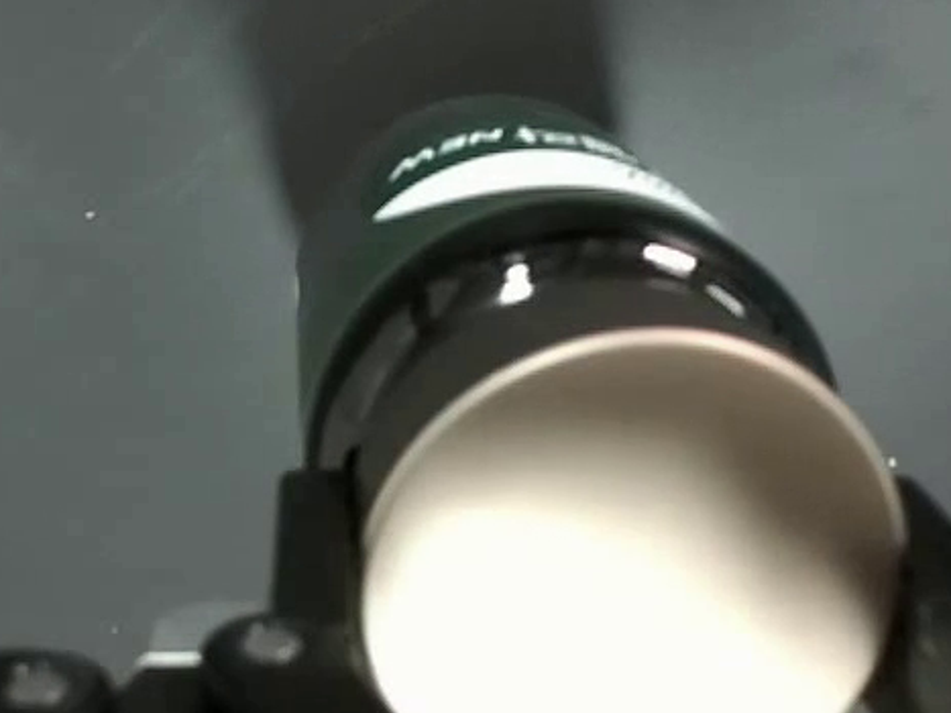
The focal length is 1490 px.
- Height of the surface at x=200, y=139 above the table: 0.000m
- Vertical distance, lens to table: 0.270m
